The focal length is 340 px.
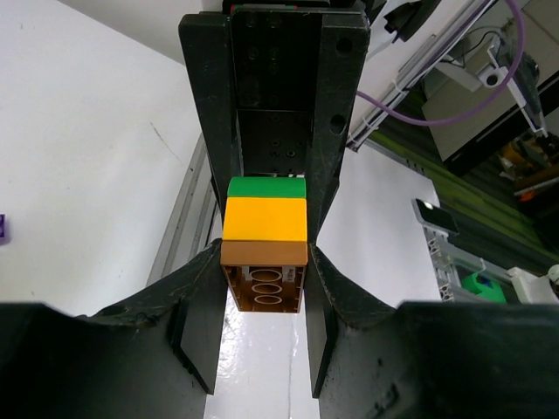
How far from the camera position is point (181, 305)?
8.1 centimetres

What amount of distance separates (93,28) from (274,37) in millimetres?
669

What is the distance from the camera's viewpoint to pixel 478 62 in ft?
2.549

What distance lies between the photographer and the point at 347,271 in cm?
62.6

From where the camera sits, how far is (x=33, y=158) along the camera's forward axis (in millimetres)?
451

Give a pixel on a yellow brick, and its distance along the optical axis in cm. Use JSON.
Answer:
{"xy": [265, 218], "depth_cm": 13.4}

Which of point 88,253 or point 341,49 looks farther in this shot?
point 88,253

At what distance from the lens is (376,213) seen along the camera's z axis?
2.545 feet

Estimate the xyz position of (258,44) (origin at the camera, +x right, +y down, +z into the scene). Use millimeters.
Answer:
(-10, -78, 158)

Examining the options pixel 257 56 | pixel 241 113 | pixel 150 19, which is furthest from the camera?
pixel 150 19

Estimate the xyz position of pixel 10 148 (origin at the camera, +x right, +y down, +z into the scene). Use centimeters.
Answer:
(-35.1, -8.3, 44.3)

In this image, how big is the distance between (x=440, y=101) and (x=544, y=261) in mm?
1957

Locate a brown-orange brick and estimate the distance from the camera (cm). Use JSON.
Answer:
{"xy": [264, 275], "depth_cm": 13.8}

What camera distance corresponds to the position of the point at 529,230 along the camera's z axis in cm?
365.1

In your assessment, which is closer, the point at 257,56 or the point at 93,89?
the point at 257,56

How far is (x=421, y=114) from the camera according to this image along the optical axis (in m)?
3.890

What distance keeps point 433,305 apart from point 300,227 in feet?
0.321

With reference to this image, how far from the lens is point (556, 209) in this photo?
3.710 metres

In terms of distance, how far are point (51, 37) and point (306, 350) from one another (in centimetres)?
66.9
